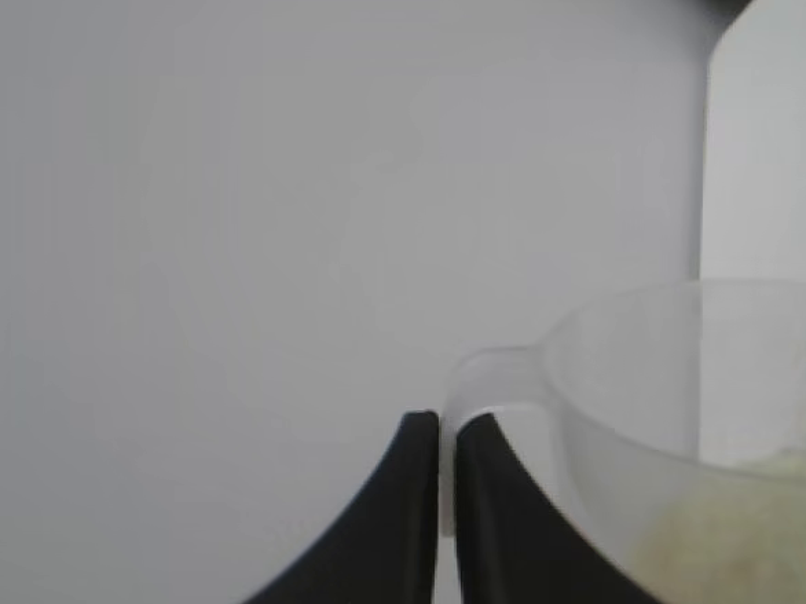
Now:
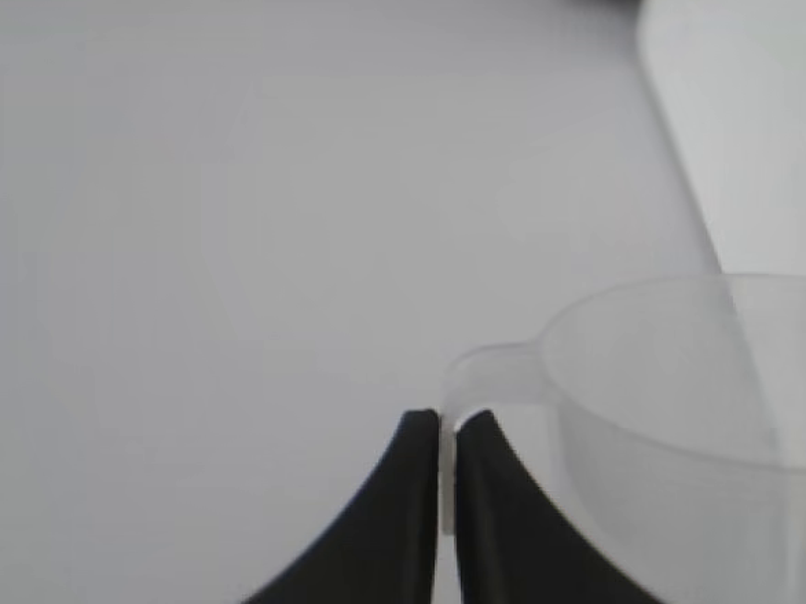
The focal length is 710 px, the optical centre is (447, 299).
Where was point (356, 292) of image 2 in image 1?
[369, 163]
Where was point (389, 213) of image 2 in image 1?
[426, 104]
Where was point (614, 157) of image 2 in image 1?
[647, 142]
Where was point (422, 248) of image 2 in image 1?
[445, 149]
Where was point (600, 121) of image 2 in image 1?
[647, 104]
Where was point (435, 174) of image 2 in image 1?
[481, 86]
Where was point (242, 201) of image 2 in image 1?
[290, 31]
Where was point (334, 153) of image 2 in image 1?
[395, 25]
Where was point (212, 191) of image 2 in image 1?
[264, 9]
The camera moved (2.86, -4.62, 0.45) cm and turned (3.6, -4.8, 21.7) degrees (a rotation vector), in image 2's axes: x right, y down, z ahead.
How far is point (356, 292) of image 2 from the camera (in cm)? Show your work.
Same point in image 1: (369, 163)
Lens distortion: small
Corrected for the turn = (369, 163) rotated by (-3.6, 4.8, -21.7) degrees = (392, 235)
Shift in y = 235 - 292 = -57 px
Pixels from centre = 235 - 299 = -64 px
Depth = (focal length * move down - pixels from centre * move ahead) / shift = (710 * (-4.62) - (-64) * 0.45) / (-57) = (-3280.2 - (-28.8)) / (-57) = -3251.4 / (-57) = 57.0 cm
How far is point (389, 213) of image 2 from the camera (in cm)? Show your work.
Same point in image 1: (426, 104)
Lens distortion: small
Corrected for the turn = (426, 104) rotated by (-3.6, 4.8, -21.7) degrees = (423, 161)
Shift in y = 161 - 213 = -52 px
Pixels from centre = 161 - 299 = -138 px
Depth = (focal length * move down - pixels from centre * move ahead) / shift = (710 * (-4.62) - (-138) * 0.45) / (-52) = (-3280.2 - (-62.1)) / (-52) = -3218.1 / (-52) = 61.9 cm
